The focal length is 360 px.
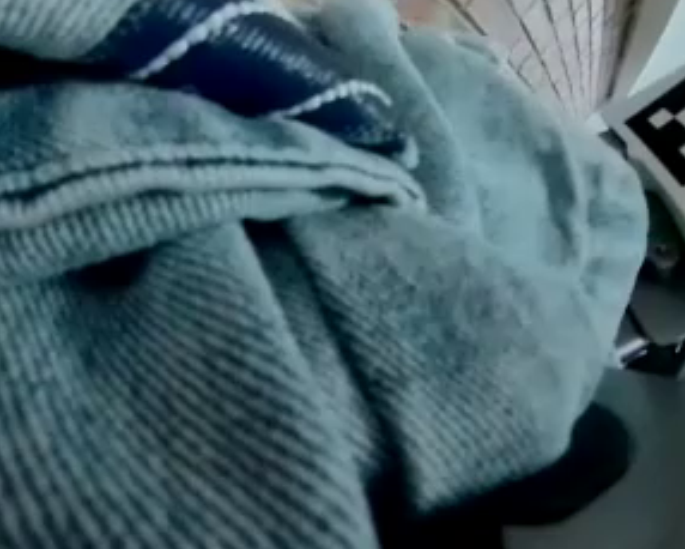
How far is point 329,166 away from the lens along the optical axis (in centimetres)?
8.2

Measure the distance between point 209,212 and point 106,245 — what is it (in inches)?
0.83

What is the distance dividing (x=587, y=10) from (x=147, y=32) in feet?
3.208

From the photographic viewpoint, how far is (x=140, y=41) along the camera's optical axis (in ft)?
0.170

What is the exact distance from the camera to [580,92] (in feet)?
4.380

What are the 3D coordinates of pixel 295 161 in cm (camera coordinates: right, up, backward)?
(-1.0, 2.5, -7.6)

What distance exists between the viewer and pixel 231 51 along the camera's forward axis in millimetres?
63

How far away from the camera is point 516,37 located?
1.671 ft

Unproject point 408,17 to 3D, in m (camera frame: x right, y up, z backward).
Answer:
(0.079, 0.258, -0.314)

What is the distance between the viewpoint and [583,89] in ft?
4.378

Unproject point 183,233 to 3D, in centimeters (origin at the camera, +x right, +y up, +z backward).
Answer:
(-3.2, 0.7, -6.7)

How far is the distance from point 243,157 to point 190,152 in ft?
0.037

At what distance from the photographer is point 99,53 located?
5.0 cm

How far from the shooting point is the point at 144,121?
2.26 inches

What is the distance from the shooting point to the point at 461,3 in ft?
1.129

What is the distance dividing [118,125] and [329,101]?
51 millimetres

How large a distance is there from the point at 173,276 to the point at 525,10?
0.644 m

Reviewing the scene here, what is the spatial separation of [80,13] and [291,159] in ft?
0.173
